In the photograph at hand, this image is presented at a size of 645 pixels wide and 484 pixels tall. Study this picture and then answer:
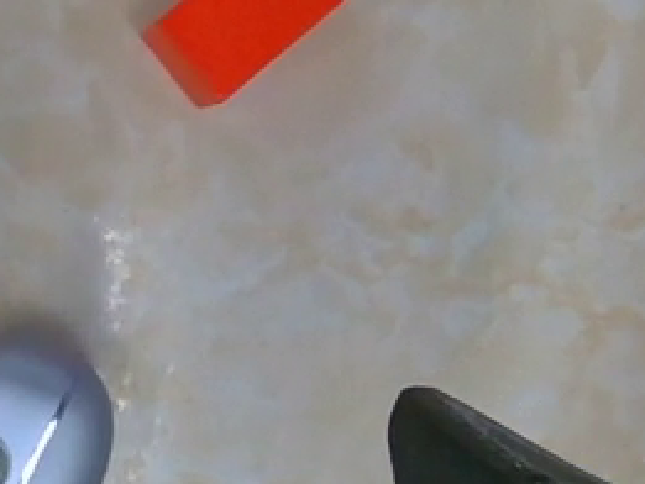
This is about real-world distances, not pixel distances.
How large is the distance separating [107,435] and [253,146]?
3.38 inches

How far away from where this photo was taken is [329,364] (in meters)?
0.300

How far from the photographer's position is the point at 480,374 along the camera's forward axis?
317mm

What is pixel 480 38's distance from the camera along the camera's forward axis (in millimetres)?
308

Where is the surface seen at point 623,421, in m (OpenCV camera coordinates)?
(0.086, 0.053, 0.335)

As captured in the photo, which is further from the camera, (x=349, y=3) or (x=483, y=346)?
(x=483, y=346)

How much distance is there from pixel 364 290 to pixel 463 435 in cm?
17.5

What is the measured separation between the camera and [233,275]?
288 mm

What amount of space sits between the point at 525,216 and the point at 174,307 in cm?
10.4

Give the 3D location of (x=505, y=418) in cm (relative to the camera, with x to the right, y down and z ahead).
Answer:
(5.0, 5.1, 32.1)

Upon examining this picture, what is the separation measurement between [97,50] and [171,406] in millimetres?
96

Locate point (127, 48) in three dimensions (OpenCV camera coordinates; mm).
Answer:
(-51, -50, 273)

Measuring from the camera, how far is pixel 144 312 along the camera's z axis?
0.280 m

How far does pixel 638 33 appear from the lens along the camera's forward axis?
1.068ft

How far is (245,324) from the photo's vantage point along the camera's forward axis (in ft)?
0.954

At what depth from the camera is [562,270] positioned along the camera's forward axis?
0.323 m

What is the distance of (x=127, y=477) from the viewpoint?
0.282 m

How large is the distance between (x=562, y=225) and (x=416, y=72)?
0.062 meters

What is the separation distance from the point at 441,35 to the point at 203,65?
7.7 centimetres
